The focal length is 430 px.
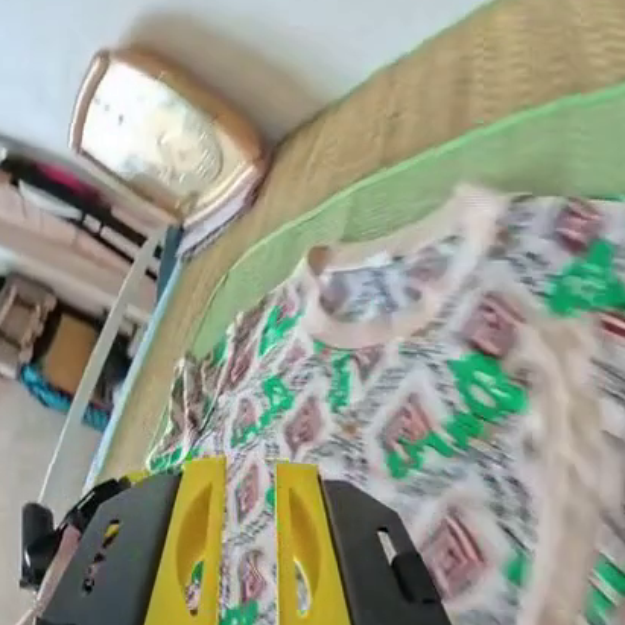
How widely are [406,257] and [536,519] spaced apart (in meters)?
0.231

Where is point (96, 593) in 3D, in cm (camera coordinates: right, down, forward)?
(-4.0, 4.9, 5.9)

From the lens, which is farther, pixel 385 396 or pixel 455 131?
pixel 455 131

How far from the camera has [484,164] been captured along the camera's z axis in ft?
1.159

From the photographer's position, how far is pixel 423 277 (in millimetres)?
329

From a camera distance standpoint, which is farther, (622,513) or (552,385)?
(552,385)

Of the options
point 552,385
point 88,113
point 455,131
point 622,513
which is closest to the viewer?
point 622,513

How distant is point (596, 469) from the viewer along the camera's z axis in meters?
0.164

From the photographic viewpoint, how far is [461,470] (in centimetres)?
21.6

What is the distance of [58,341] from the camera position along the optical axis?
2111 millimetres

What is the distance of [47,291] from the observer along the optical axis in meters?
2.058

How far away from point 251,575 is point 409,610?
0.891 feet

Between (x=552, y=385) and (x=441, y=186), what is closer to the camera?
(x=552, y=385)

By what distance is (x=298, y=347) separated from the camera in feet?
1.339

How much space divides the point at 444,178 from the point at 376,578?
0.371 m

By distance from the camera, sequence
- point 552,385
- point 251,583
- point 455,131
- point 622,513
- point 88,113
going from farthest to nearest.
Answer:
point 88,113 → point 455,131 → point 251,583 → point 552,385 → point 622,513

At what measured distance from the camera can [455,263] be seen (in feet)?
1.015

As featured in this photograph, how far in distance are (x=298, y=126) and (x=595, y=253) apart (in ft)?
2.370

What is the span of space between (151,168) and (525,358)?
0.981 m

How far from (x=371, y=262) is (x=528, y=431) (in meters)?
0.218

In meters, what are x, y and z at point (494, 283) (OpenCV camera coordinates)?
(0.114, -0.024, 0.270)

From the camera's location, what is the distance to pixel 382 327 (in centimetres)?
33.4

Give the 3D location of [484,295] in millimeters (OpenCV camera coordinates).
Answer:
(108, -16, 272)
